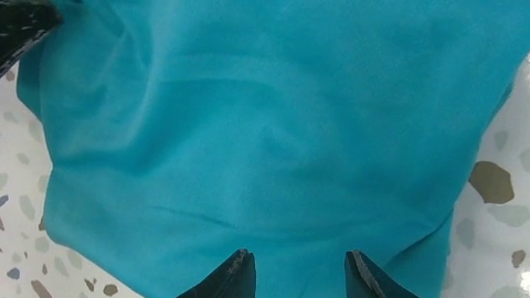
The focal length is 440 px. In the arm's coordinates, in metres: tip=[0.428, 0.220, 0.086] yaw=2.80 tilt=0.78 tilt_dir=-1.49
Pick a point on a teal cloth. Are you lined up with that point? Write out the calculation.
Teal cloth: at (279, 96)
Going straight down, the gripper lands at: (337, 232)
Error right in the image ≈ -0.024 m
Error up in the image ≈ 0.057 m
Image right, in the arm's axes = (cos(yaw), sin(yaw)) = (cos(2.80), sin(2.80)) = (-0.942, 0.335)
Image up, in the arm's axes = (-sin(yaw), cos(yaw)) = (-0.335, -0.942)
Move = error right × image right + error up × image up = -0.024 × (-0.942, 0.335) + 0.057 × (-0.335, -0.942) = (0.004, -0.062) m
Target = tip + move = (0.428, 0.220) + (0.004, -0.062) = (0.432, 0.158) m
Distance to move = √(0.004² + (-0.062)²) = 0.062 m
Lined up (within 0.02 m)? 0.062 ≥ 0.02, so no
